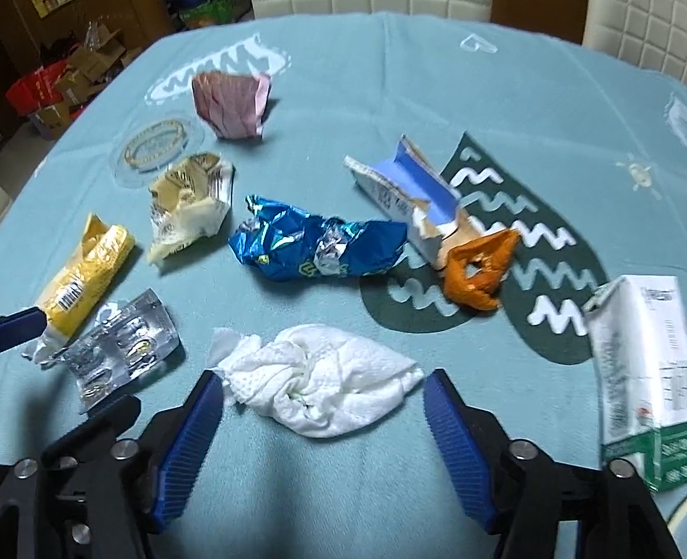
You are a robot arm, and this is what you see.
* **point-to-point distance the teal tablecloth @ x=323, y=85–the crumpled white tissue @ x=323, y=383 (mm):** 265
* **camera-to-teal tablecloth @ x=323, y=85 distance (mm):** 296
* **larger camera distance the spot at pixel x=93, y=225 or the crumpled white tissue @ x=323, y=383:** spot at pixel x=93, y=225
